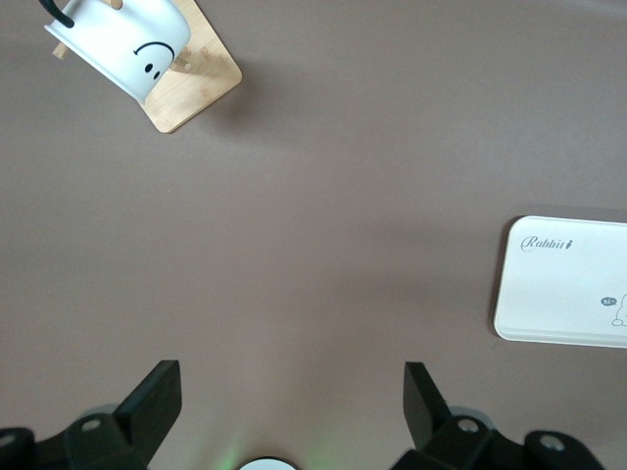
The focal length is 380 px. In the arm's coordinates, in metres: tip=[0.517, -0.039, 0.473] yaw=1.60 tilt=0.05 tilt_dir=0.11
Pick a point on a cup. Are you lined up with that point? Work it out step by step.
Cup: at (131, 43)
Spot straight below the gripper: (309, 235)
Error right in the image ≈ -0.143 m
Error up in the image ≈ 0.208 m
Image right, in the arm's axes = (cos(yaw), sin(yaw)) = (cos(1.60), sin(1.60)) = (-0.029, 1.000)
Image up, in the arm's axes = (-sin(yaw), cos(yaw)) = (-1.000, -0.029)
Move = error right × image right + error up × image up = -0.143 × (-0.029, 1.000) + 0.208 × (-1.000, -0.029) = (-0.204, -0.149) m
Goal = tip + move = (0.517, -0.039) + (-0.204, -0.149) = (0.313, -0.188) m
Distance to move = √((-0.204)² + (-0.149)²) = 0.253 m
Lined up (within 0.02 m)? 0.253 ≥ 0.02, so no
